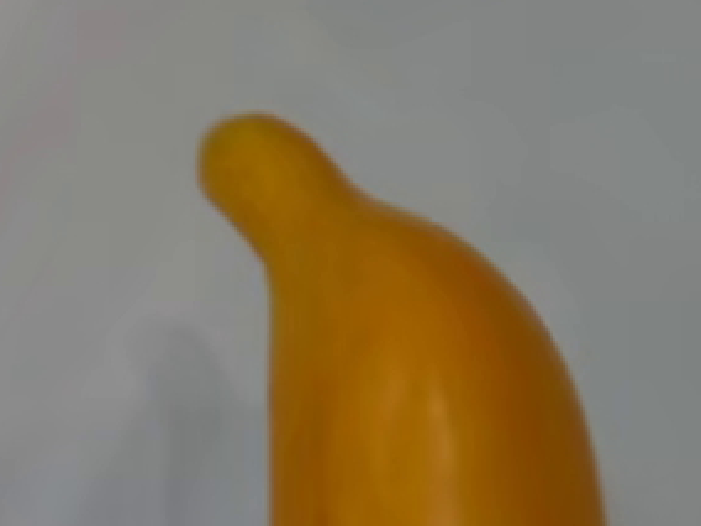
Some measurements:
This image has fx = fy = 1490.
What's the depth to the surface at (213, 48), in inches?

11.9 in

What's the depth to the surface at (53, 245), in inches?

11.4 in

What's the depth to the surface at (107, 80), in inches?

12.0 in

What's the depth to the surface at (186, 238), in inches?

11.2 in

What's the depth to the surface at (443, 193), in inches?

10.9 in

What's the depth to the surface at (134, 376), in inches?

10.7 in

